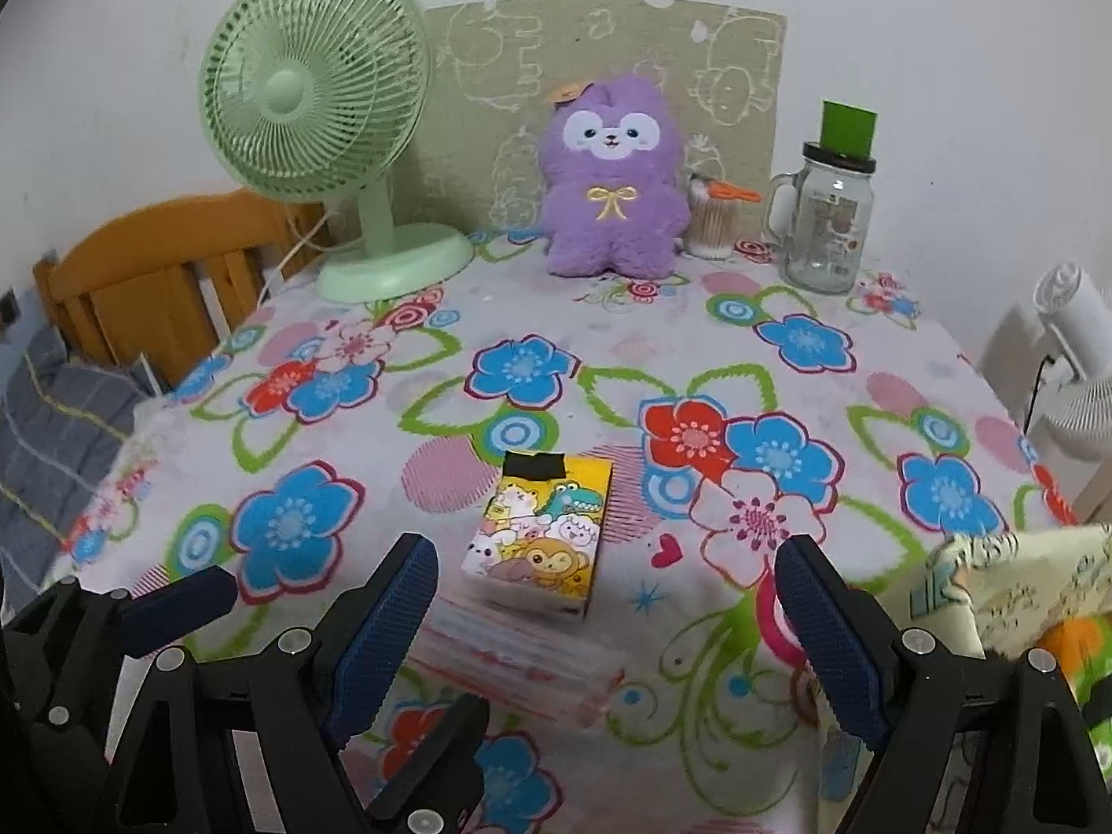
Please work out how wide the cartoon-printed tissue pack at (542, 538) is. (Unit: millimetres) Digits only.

50

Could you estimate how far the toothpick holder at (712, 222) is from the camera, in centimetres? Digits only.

45.6

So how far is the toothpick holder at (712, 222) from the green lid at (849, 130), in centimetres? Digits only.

17.1

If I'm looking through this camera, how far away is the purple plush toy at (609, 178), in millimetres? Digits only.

393

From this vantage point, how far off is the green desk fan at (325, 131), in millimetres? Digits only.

274

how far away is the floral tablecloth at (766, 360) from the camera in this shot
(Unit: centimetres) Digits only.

33.4

